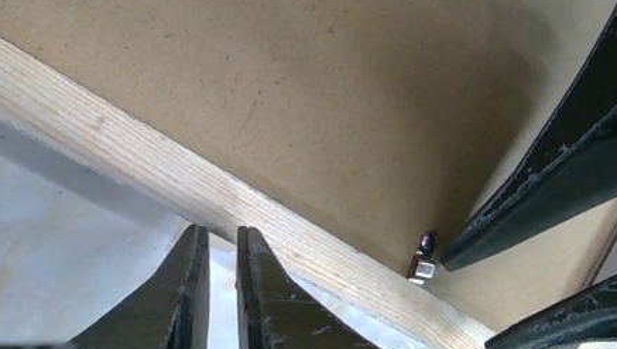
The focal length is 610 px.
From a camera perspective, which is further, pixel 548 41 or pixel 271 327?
pixel 548 41

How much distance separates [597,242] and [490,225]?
0.090m

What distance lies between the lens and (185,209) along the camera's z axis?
0.481 feet

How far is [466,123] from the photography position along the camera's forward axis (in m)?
0.201

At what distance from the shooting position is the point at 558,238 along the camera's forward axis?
0.241 m

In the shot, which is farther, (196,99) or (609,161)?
(609,161)

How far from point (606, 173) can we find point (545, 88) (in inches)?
1.75

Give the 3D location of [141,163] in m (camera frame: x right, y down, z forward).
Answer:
(-0.039, -0.003, 0.139)

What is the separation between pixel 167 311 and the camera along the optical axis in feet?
0.297

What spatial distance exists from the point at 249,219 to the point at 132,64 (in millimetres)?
49

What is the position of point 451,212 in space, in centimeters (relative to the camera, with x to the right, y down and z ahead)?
(4.5, 1.2, 20.7)

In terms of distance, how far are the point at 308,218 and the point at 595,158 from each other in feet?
0.254

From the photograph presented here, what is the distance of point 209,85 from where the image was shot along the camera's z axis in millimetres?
152

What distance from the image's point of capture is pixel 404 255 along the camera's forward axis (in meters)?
0.201

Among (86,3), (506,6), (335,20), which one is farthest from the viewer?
(506,6)

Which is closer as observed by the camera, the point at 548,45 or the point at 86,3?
the point at 86,3

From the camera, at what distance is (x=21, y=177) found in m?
0.140

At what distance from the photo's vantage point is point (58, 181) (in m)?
0.145

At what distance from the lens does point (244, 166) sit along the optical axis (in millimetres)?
162

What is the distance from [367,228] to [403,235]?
0.048 feet

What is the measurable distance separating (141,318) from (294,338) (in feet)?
0.075

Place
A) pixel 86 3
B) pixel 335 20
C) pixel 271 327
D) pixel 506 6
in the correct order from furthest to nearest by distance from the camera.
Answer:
pixel 506 6, pixel 335 20, pixel 86 3, pixel 271 327

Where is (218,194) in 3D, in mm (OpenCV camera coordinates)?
(-23, 5, 150)
